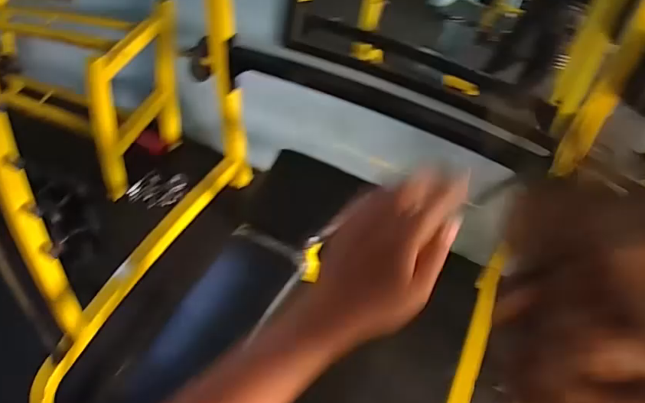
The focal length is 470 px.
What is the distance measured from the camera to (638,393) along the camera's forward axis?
0.159 meters

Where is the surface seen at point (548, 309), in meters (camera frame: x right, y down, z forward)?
(0.095, 0.044, 0.179)

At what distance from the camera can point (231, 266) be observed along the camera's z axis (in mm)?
1275

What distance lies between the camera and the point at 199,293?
122.7 centimetres

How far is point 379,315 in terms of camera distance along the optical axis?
353mm

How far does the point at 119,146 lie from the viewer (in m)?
1.887

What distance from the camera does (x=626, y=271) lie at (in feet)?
0.463

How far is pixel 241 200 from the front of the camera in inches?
73.80

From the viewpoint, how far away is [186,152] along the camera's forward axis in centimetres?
233.3

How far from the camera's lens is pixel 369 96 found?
1.713m

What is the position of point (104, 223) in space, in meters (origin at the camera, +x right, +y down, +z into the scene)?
(-0.904, 0.052, 1.816)
